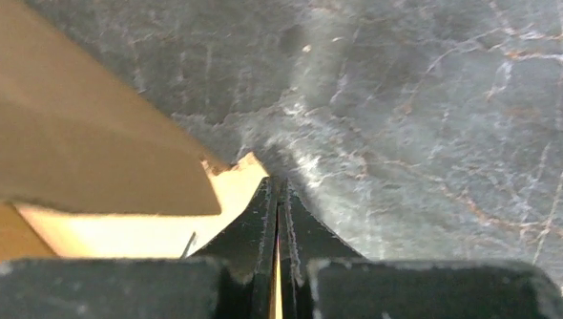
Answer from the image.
### Depth-wise, which is further back, the point at (91,30) or the point at (401,154)? Use a full sentence.
Depth comparison of the point at (91,30) and the point at (401,154): the farther is the point at (91,30).

### Which has the larger distance to the camera, the point at (93,221) or the point at (562,84)? Use a full sentence.
When the point at (93,221) and the point at (562,84) are compared by camera distance, the farther is the point at (93,221).

### If you stretched a string from the point at (165,45) straight to the point at (401,154), how long would it be? Use a full sentence.
From the point at (165,45) to the point at (401,154) it is 4.7 in.

### What distance is there between the point at (93,221) and the point at (91,30)? Use a full sentence.
As the crow flies, the point at (93,221) to the point at (91,30) is 4.2 in.

### I want to know how far the point at (447,31) is from the camera. Use a full sentence.
From the viewpoint of this photo, the point at (447,31) is 5.3 in away.

### Is the gap between the camera and the point at (165,45) smaller than 10 in?
Yes

### How distant is the point at (562,84) from the point at (265,171)? Use a full sentence.
The point at (265,171) and the point at (562,84) are 4.4 in apart.

### Range to the point at (265,171)? Use a full sentence.
The point at (265,171) has a depth from the camera of 7.1 in.

